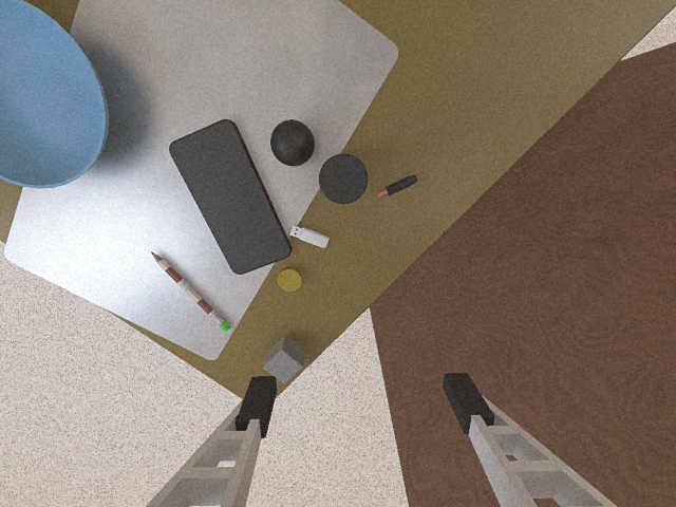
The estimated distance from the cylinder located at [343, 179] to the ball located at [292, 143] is 72 millimeters.
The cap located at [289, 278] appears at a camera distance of 346 millimeters.
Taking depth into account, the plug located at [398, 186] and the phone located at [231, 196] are 178 millimeters apart.
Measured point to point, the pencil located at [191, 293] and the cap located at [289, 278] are 120 millimeters apart.
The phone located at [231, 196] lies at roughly 321 millimeters from the camera.
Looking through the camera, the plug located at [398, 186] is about 315 millimeters away.
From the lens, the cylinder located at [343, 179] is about 235 millimeters away.
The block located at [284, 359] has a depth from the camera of 352 millimeters.
